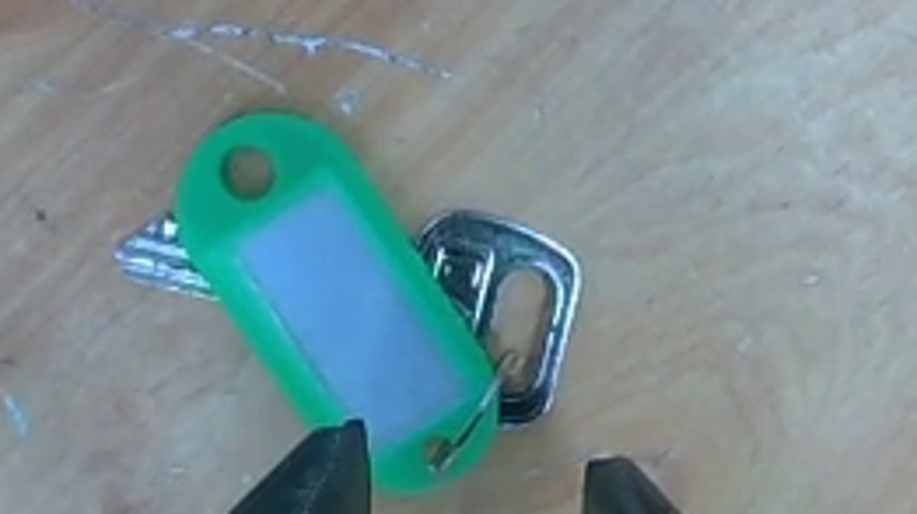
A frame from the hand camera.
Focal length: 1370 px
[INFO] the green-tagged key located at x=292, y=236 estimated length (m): 0.05
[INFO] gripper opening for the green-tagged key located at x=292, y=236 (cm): 2
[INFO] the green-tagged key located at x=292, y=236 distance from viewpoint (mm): 155
